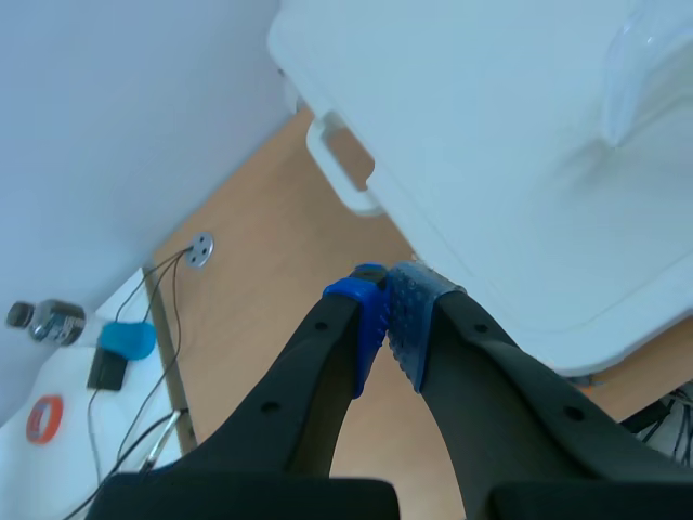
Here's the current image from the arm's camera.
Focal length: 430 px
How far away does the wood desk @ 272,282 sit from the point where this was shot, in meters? about 0.684 meters
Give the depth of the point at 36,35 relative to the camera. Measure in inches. about 21.7 inches
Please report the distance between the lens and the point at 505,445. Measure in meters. about 0.075 meters
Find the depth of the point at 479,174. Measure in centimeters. about 31.8 centimeters
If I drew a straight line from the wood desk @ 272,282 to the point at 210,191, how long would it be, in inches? about 11.1 inches
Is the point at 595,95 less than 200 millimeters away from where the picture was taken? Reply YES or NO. NO
